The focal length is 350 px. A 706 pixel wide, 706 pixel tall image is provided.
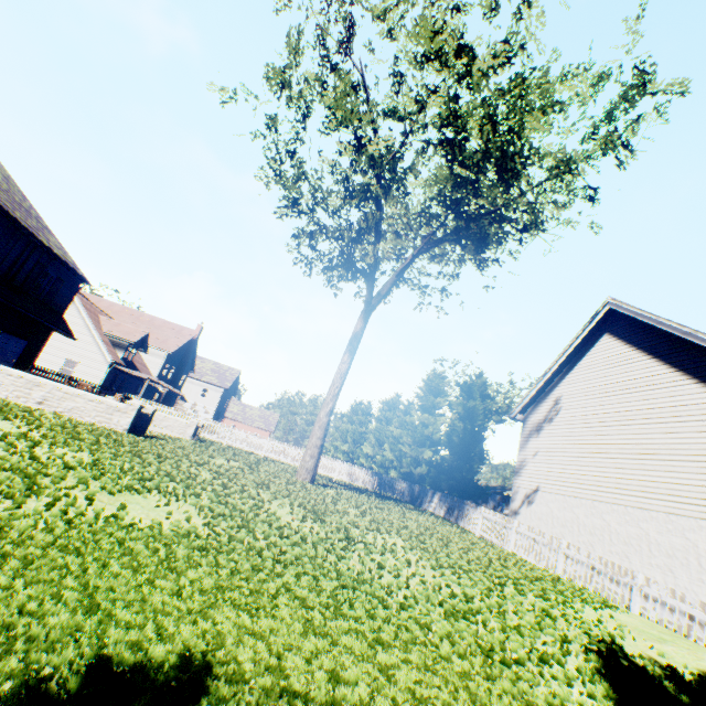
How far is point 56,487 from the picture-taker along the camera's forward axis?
475 centimetres

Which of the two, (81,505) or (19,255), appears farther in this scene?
(19,255)

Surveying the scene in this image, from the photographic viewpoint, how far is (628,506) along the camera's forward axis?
11203mm

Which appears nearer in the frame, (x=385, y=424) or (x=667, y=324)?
(x=667, y=324)

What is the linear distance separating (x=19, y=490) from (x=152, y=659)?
324 cm

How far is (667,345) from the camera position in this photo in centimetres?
1177

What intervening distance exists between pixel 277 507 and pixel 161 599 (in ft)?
14.8

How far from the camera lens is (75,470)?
574cm

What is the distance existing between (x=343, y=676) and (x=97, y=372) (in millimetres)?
32036

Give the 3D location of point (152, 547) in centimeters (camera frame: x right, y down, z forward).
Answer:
(-224, 218, 395)

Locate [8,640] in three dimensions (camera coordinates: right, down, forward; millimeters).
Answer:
(-2306, 1922, 2361)

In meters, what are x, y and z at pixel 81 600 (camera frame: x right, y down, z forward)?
(-2.23, 2.03, 2.89)

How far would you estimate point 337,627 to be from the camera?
11.8 ft

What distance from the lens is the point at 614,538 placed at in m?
11.3

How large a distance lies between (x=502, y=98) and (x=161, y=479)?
1639 centimetres

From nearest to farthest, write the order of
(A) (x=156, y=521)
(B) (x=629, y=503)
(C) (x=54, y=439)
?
(A) (x=156, y=521), (C) (x=54, y=439), (B) (x=629, y=503)

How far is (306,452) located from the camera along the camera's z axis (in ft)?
49.3

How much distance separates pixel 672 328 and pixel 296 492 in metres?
12.7

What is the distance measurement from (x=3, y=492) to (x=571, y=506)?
15825mm

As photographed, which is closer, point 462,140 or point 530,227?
point 462,140

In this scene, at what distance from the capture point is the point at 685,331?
35.5 feet

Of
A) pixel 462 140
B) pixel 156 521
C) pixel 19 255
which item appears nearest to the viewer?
pixel 156 521

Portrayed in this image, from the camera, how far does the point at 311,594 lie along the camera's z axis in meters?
4.06
